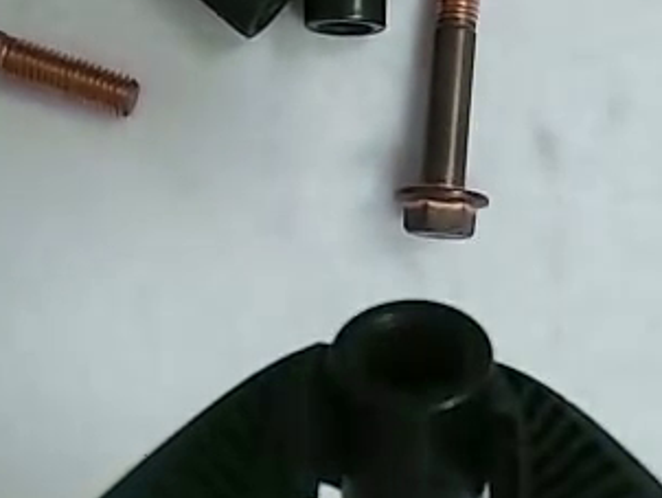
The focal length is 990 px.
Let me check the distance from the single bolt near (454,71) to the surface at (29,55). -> 3.5 in
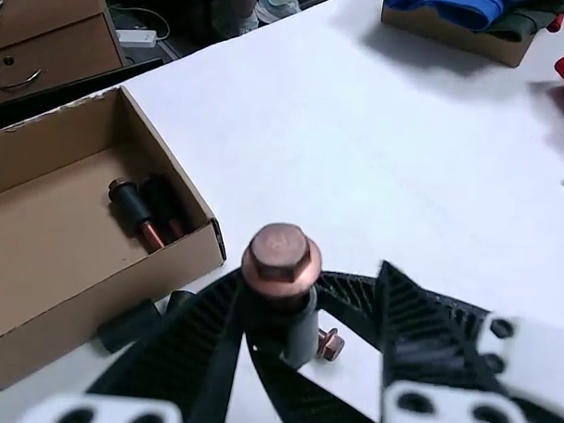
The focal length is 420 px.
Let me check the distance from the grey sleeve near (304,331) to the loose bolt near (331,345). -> 4.6 in
